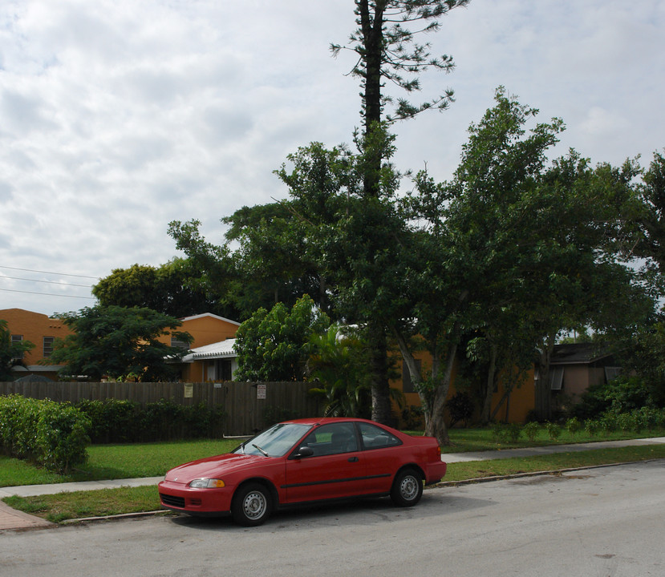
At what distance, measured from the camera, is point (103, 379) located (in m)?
27.0

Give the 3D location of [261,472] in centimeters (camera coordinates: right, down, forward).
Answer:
(-96, 246, 898)

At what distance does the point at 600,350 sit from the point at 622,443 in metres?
9.77

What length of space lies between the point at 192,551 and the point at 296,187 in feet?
40.8

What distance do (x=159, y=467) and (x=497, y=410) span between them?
1931cm

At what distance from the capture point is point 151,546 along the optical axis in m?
7.77

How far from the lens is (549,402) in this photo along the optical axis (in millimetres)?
31219

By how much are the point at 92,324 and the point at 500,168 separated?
58.7 feet

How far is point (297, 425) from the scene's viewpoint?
10172 millimetres

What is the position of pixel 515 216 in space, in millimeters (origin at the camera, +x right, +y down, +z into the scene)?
(4438, -1742, 16297)

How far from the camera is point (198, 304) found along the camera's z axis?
5406cm

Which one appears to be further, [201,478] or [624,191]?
[624,191]

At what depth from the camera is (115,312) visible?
93.1ft

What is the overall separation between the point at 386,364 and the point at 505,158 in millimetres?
6568

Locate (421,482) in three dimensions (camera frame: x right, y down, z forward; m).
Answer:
(1.38, 3.03, 10.45)

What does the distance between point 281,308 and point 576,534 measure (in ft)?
57.2

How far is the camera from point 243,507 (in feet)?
28.7

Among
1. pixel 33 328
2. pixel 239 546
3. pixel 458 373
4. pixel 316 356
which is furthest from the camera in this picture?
pixel 33 328

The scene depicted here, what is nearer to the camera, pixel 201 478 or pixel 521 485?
pixel 201 478

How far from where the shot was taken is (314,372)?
22078 millimetres

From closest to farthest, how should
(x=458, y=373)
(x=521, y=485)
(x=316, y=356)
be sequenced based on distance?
(x=521, y=485) < (x=316, y=356) < (x=458, y=373)

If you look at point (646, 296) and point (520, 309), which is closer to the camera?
point (520, 309)

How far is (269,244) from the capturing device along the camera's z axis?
62.3ft
